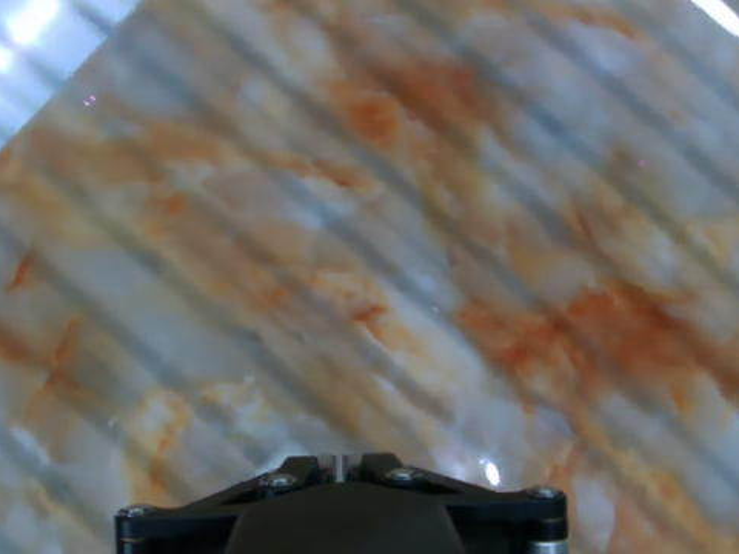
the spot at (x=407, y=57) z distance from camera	39 cm.
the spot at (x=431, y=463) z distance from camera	37 cm.
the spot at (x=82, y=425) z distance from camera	36 cm.
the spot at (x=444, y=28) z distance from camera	39 cm.
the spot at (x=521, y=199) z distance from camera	39 cm.
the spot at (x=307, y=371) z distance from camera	37 cm.
